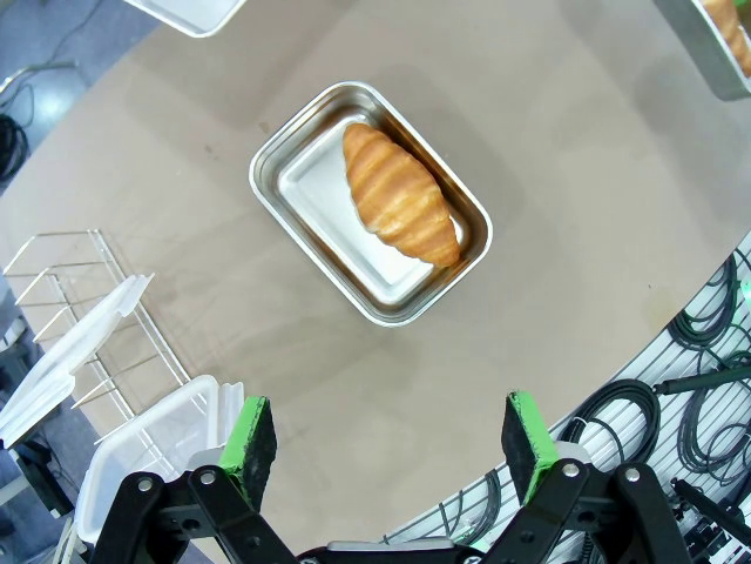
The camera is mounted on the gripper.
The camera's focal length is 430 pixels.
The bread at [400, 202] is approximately 7 centimeters in width.
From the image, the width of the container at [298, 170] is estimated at 13 centimeters.
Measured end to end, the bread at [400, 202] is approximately 13 centimeters.
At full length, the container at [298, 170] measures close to 19 centimeters.
